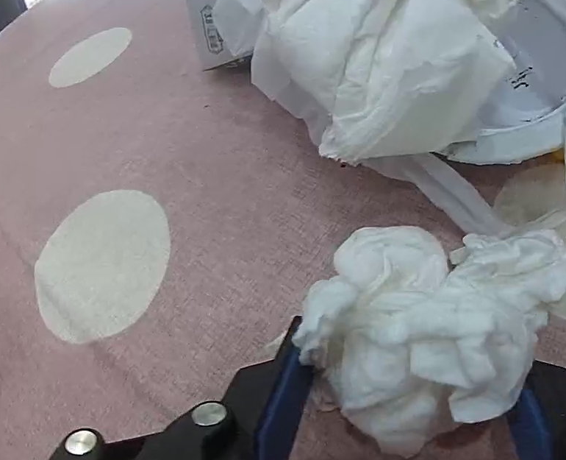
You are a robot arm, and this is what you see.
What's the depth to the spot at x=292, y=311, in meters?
roughly 0.142 meters
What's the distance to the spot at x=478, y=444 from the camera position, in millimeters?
roughly 104 millimeters
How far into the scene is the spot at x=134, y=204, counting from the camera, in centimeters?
roughly 18.7 centimeters
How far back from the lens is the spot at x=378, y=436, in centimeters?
roughly 9.7 centimeters
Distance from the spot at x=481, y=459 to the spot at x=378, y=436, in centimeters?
roughly 3.2 centimeters
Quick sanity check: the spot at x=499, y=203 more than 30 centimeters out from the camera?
no
